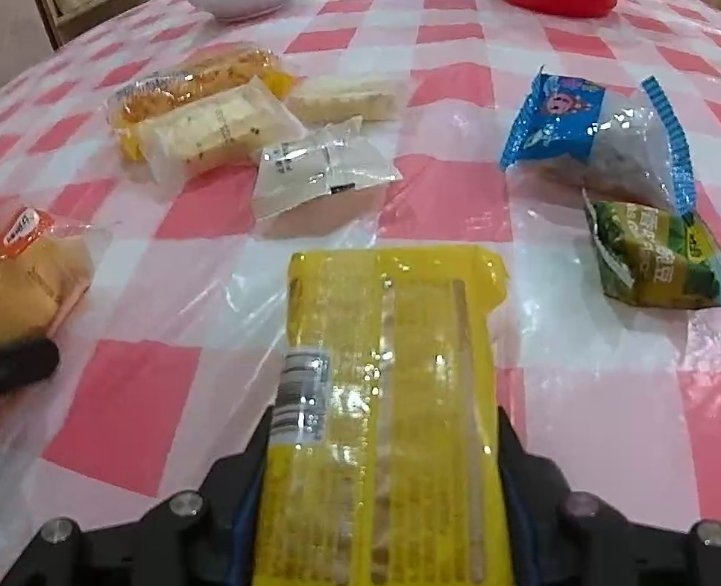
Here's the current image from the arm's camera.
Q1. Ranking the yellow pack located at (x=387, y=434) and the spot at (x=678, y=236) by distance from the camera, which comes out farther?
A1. the spot at (x=678, y=236)

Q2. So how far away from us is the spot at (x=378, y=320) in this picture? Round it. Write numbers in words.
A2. eleven centimetres

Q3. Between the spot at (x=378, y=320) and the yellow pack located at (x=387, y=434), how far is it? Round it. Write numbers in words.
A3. three centimetres

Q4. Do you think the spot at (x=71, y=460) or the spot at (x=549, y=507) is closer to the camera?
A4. the spot at (x=549, y=507)

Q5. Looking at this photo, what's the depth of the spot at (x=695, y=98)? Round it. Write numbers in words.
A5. twenty-four centimetres

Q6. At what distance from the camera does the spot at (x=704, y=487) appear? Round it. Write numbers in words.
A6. ten centimetres

